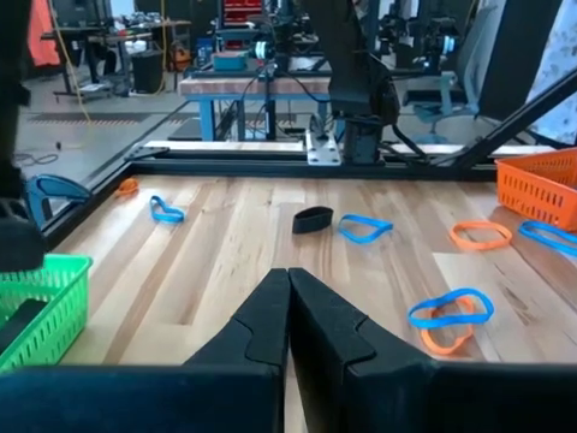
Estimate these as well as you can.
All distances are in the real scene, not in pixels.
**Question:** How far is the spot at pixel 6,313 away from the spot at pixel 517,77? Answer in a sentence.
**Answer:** As the crow flies, the spot at pixel 6,313 to the spot at pixel 517,77 is 415.2 centimetres.

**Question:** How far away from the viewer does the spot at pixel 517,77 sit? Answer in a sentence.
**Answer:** Relative to the camera, the spot at pixel 517,77 sits at a depth of 356.4 centimetres.

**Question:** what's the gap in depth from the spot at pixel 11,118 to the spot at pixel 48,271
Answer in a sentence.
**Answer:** Behind the spot at pixel 11,118, at a greater camera distance, sits the spot at pixel 48,271, by 11.0 centimetres.

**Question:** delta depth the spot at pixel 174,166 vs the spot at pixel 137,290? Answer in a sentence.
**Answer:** The depth gap between the spot at pixel 137,290 and the farther spot at pixel 174,166 is 26.0 centimetres.

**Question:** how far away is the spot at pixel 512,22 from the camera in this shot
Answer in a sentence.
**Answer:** The estimated depth of the spot at pixel 512,22 from the camera is 351.9 centimetres.

